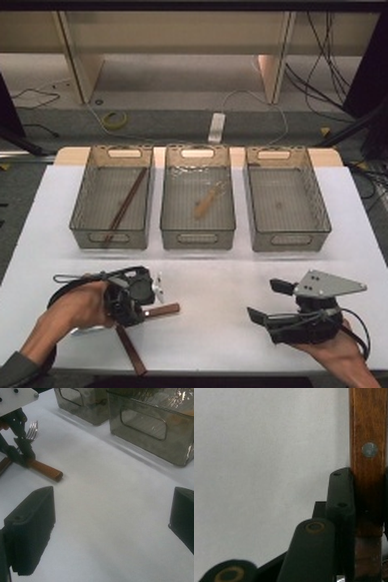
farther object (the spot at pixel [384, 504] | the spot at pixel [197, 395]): spot at pixel [197, 395]
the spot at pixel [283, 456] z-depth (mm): 113
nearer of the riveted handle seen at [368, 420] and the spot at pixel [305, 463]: riveted handle seen at [368, 420]
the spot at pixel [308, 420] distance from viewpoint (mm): 106
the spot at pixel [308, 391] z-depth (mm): 103
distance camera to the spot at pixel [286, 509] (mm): 118
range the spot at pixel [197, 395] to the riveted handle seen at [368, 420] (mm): 79
